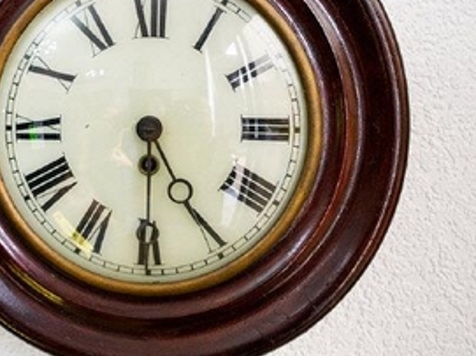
<question>Can you tell how far the roman numeral @ <248, 188> is from the camera, in centimeters? Digits only.</question>
<answer>53</answer>
<question>Do you know how wide the roman numeral @ <248, 188> is, in centimeters? Digits only.</question>
<answer>2</answer>
<question>Estimate the physical length of the roman numeral @ <248, 188> from the picture. Report lengths in centimeters. Digits only.</question>
<answer>3</answer>
